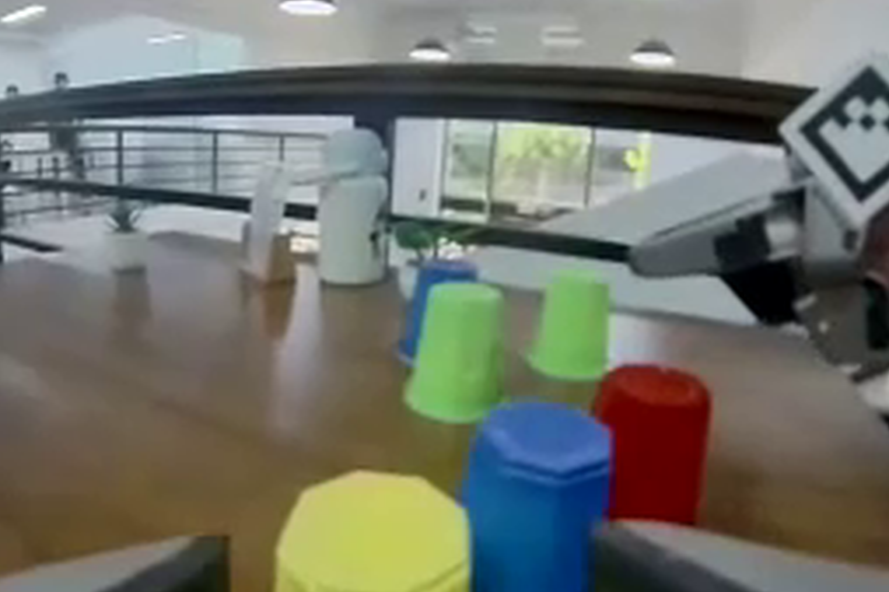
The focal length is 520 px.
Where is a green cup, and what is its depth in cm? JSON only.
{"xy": [460, 341], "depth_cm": 32.7}
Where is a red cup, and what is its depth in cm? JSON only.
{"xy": [656, 411], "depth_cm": 19.7}
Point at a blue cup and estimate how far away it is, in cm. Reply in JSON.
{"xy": [537, 481], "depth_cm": 15.4}
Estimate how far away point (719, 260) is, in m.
0.275
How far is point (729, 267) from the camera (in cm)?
27.2
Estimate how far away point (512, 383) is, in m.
0.391
